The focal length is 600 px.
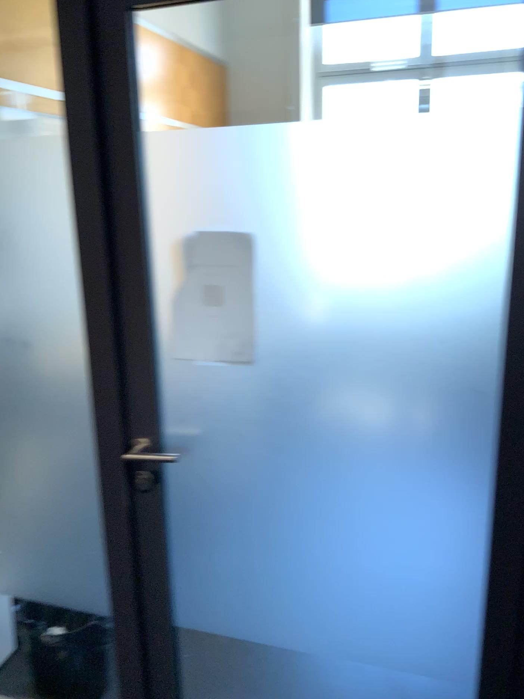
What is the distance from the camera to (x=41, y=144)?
137cm

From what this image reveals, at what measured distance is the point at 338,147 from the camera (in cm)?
118

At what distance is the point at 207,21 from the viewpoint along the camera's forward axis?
443cm

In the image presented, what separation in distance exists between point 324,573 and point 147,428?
543mm

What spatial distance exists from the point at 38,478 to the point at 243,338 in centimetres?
72

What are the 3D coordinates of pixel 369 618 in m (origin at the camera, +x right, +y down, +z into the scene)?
(0.25, 0.63, 1.42)

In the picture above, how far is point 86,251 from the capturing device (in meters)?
1.39

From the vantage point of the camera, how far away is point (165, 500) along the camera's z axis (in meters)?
1.52

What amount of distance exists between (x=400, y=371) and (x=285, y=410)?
10.8 inches

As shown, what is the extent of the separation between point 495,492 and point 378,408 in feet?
0.95

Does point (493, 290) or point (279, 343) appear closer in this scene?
point (493, 290)

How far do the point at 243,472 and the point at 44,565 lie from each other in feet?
2.32

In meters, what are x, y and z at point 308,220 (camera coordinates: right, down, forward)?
(0.09, -0.27, 1.23)

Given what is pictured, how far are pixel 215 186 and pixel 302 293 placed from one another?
0.30 meters

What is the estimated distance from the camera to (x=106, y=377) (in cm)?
143

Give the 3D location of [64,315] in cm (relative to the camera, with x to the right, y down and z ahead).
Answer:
(-48, -8, 147)

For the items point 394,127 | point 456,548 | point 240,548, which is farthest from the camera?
point 240,548

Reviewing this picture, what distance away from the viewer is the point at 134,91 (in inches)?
50.7

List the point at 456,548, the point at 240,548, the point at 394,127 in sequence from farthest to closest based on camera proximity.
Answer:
the point at 240,548, the point at 456,548, the point at 394,127

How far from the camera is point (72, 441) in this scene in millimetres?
1560

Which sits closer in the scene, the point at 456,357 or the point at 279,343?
the point at 456,357

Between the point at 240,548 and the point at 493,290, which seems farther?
the point at 240,548

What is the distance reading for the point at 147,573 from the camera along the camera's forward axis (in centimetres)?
157
